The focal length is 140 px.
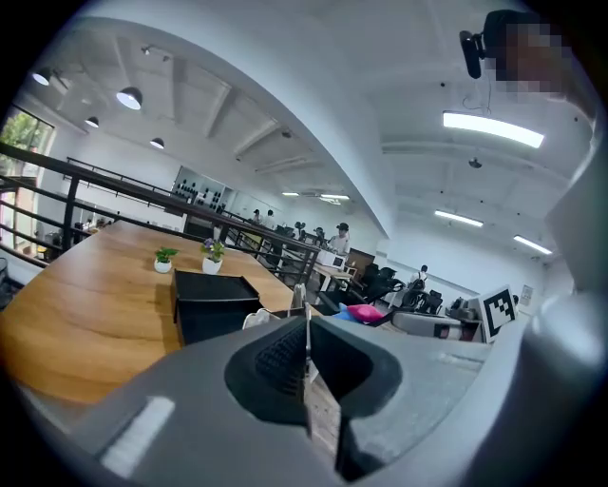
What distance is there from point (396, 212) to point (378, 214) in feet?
5.239

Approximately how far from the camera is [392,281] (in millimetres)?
1643

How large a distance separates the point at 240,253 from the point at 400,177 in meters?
3.824

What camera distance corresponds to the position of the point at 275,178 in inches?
227.10

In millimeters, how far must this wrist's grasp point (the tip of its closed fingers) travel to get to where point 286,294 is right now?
648

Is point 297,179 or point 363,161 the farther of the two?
point 297,179

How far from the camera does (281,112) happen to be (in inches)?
43.27

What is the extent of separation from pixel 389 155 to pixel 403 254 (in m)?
2.804

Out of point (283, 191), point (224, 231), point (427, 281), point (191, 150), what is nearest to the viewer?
point (224, 231)

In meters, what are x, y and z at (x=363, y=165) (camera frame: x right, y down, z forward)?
(0.966, -1.325, 2.089)

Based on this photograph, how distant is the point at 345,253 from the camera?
2866 millimetres

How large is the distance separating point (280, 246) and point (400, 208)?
3.913m

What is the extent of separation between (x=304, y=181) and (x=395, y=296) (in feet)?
17.156

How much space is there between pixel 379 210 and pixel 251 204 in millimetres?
4813

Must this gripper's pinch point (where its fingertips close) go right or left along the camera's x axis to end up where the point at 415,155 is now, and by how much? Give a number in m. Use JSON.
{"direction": "right", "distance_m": 2.146}

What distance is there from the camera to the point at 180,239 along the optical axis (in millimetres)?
749

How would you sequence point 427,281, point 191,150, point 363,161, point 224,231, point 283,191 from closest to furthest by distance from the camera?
point 224,231, point 363,161, point 427,281, point 191,150, point 283,191

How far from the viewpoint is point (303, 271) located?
2.092 m

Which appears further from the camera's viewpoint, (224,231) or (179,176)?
(179,176)

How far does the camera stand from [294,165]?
4.268 m

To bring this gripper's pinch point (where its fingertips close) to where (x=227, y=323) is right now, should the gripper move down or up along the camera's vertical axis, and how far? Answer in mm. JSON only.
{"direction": "down", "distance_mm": 161}

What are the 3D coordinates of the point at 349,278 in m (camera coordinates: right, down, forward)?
(0.748, 0.560, 2.328)

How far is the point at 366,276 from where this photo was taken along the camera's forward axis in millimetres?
4223

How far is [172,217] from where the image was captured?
11.055 feet

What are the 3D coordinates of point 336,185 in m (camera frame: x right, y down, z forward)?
(1.091, -2.027, 4.626)

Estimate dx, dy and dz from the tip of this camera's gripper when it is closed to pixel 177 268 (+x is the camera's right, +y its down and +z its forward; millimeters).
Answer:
(-516, 41, 346)

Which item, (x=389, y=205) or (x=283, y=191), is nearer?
(x=389, y=205)
